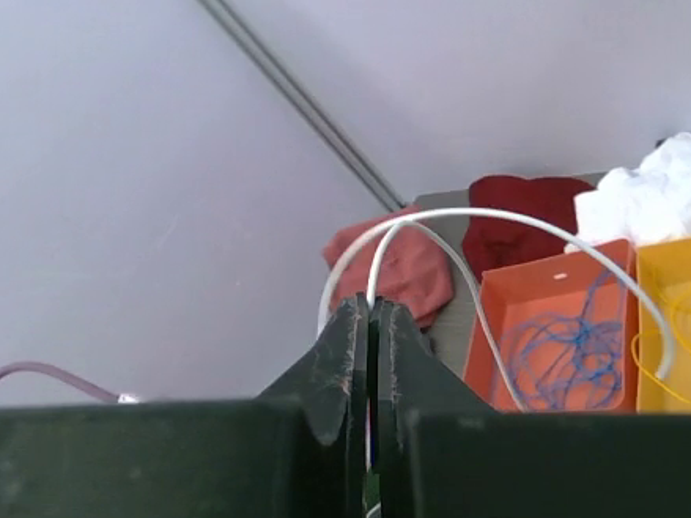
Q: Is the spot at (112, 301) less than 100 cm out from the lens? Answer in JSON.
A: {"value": true}
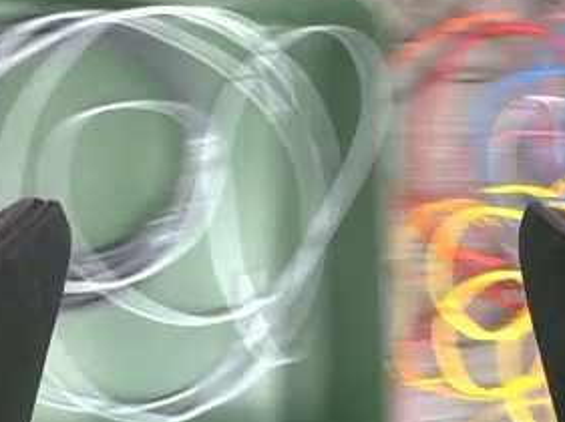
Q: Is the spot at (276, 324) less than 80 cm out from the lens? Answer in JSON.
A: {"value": true}
